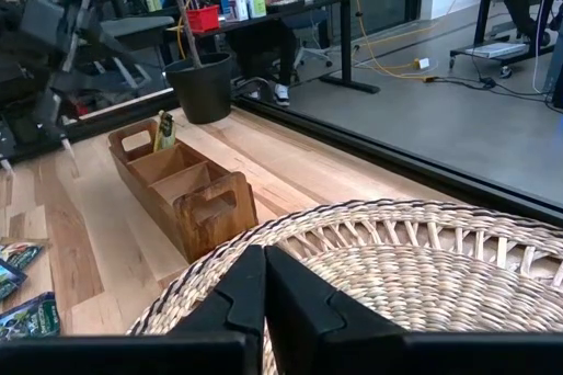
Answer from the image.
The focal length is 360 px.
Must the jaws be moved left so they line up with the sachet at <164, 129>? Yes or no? Yes
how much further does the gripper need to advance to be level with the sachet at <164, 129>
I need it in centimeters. 37.8cm
